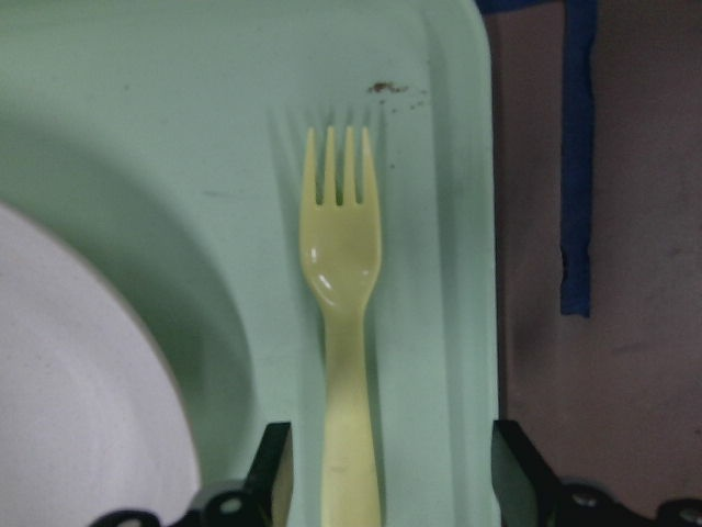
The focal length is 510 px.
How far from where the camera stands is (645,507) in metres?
0.200

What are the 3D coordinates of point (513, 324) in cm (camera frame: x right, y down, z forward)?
(5.6, 2.1, 17.7)

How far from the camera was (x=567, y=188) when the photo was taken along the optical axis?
16.4 cm

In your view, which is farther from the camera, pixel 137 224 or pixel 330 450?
pixel 330 450

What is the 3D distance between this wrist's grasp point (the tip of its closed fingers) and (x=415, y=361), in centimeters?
3.1

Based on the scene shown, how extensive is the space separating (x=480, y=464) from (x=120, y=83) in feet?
0.579

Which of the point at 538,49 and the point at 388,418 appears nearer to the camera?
the point at 538,49

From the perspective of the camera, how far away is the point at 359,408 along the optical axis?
176mm

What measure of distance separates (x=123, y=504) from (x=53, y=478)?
0.027 m

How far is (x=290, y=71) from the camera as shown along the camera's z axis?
15.1 cm

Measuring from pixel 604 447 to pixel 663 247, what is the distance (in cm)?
7.8

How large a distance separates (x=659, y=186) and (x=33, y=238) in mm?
193

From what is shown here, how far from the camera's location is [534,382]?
183 millimetres

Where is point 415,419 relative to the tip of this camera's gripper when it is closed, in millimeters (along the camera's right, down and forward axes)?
(10, -1, 23)

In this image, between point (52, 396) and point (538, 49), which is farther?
point (52, 396)

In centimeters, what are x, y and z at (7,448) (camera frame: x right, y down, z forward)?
(-12.2, 6.5, 17.9)

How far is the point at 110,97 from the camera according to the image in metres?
0.151

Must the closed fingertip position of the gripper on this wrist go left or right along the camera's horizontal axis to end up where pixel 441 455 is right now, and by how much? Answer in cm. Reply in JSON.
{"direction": "right", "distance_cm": 2.1}

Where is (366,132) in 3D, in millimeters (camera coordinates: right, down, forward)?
(4, -40, 155)

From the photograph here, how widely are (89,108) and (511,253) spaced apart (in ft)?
0.456

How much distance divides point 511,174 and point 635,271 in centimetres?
5.6

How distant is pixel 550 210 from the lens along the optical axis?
0.166m

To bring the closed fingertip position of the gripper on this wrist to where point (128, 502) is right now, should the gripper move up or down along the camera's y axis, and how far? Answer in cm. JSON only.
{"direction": "down", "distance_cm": 3.0}

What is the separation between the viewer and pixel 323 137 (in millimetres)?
156

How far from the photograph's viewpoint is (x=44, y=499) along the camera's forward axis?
185 millimetres
